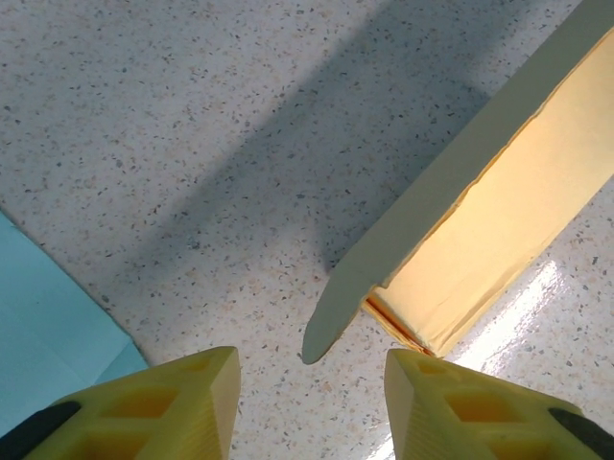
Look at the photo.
Find the depth of the box @ (518, 221).

Approx. 122 mm

The spot at (564, 167) is how far from the camera?

Approx. 123 mm

i need the depth for the spot at (550, 338)

Approx. 222 mm

Quick check: how far is the spot at (202, 310) from the spot at (564, 167)?

Approx. 195 mm

